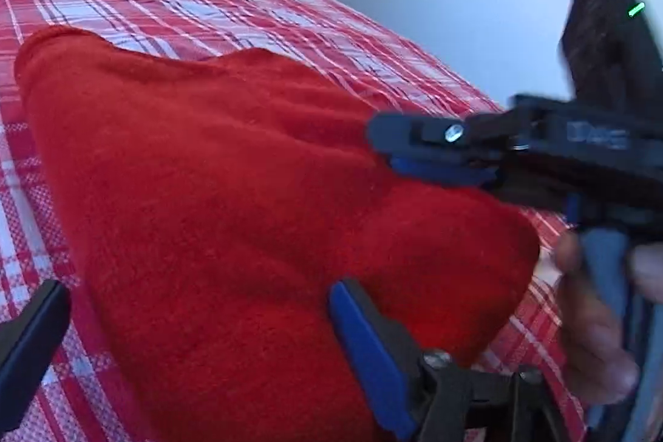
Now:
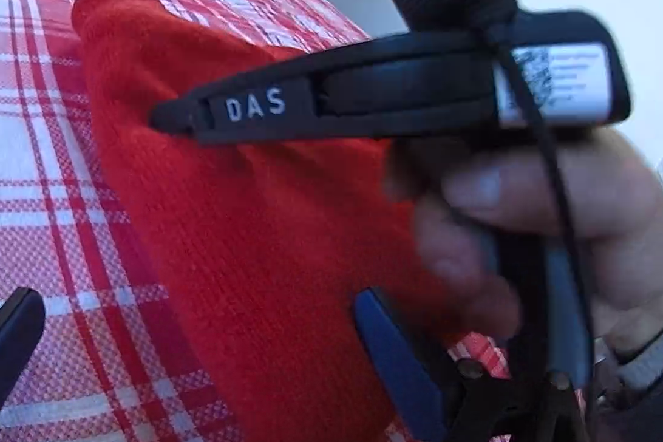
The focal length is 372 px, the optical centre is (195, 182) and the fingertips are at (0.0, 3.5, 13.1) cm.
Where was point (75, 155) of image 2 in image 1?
[28, 225]
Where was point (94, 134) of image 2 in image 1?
[47, 195]
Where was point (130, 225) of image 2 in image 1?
[84, 287]
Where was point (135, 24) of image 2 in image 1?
[69, 69]
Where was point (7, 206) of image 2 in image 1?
out of view
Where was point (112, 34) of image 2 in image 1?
[50, 85]
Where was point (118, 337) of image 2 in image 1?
[76, 408]
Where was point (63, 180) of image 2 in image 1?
[17, 256]
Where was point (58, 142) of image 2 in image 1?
[11, 216]
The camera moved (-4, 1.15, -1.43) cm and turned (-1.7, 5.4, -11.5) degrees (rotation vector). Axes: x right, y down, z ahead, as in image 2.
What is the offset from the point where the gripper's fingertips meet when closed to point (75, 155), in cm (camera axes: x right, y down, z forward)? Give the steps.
Match in image 1: (28, 225)
Lens distortion: too large to triangulate
Estimated depth: about 17.3 cm
Right of the camera: about -5.8 cm
Down from the camera: about -1.3 cm
Offset = (right, down, depth) - fingertips = (-5.8, -1.3, 17.3) - (0.0, 3.5, 13.1) = (-5.8, -4.8, 4.2) cm
Between the fingers? no
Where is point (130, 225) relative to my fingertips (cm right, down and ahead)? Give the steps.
Match in image 1: (84, 287)
Lens distortion: small
Without the rotation = (84, 287) rotated by (1.7, -5.4, 11.5) degrees = (27, 250)
Parallax in x = 27 - 130 = -103 px
Pixels from centre = 27 - 195 = -168 px
Depth = (focal length * move right - pixels from centre * move ahead) / parallax = (372 * (-4) - (-168) * (-1.43)) / (-103) = (-1488 - 240.24) / (-103) = -1728.24 / (-103) = 16.8 cm
Right of the camera = (x - centre x) * depth / focal length = (130 - 195) * 16.8 / 372 = -2.9 cm
Down from the camera = (y - centre y) * depth / focal length = (225 - 182) * 16.8 / 372 = 1.9 cm
Offset = (right, down, depth) - fingertips = (-2.9, 1.9, 16.8) - (0.0, 3.5, 13.1) = (-2.9, -1.6, 3.7) cm
Between the fingers? no
